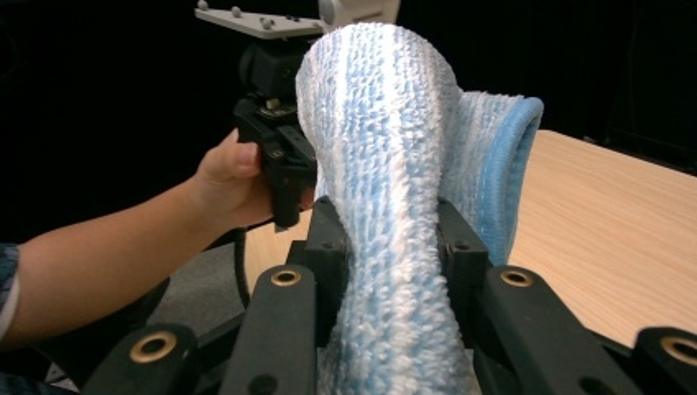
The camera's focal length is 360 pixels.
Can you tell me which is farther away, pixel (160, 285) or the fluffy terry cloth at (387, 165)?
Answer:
pixel (160, 285)
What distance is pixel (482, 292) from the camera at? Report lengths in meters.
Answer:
0.074
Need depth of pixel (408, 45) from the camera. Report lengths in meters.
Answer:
0.106
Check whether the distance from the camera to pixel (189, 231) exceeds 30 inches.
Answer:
no
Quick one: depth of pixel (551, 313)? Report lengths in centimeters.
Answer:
6.0
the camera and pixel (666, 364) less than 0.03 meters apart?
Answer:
no
